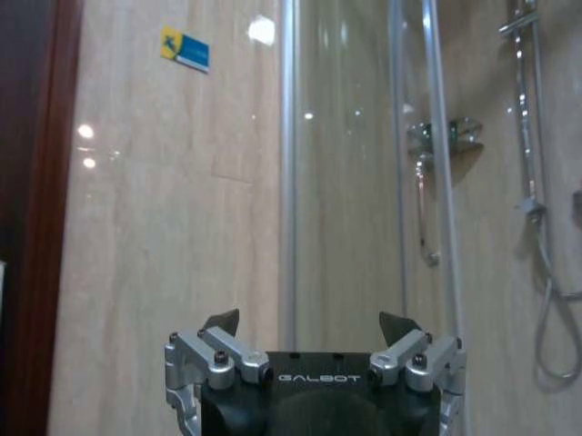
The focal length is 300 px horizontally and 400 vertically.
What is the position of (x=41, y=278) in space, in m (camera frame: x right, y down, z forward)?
(-0.450, 0.077, 0.528)

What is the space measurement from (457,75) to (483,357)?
88.2cm

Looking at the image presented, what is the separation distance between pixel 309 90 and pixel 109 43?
0.504 metres

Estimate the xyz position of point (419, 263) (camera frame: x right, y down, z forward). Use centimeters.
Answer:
(22.2, 5.6, 51.9)

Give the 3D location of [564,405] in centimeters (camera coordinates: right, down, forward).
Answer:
(84.9, 43.4, 92.2)

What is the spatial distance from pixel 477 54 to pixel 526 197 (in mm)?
496

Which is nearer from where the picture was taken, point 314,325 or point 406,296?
point 406,296

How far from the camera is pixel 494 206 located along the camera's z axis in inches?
44.50

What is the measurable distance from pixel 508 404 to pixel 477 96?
0.888 m

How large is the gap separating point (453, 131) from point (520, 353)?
66.9cm

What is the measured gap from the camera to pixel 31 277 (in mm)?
522

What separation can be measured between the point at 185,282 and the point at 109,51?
41.2 cm

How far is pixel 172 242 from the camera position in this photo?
0.668m

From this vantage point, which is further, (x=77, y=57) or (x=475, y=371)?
(x=475, y=371)

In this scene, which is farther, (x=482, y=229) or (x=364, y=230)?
(x=482, y=229)

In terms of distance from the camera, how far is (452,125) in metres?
1.216

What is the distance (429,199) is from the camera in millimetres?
518

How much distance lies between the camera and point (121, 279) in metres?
0.605

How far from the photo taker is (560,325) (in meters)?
0.944

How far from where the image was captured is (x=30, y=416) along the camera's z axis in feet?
1.641

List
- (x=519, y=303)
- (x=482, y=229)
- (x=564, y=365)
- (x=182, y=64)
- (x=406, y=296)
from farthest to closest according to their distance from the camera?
1. (x=482, y=229)
2. (x=519, y=303)
3. (x=564, y=365)
4. (x=182, y=64)
5. (x=406, y=296)

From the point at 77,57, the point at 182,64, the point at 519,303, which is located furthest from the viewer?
the point at 519,303

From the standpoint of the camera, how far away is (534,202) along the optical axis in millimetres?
1001
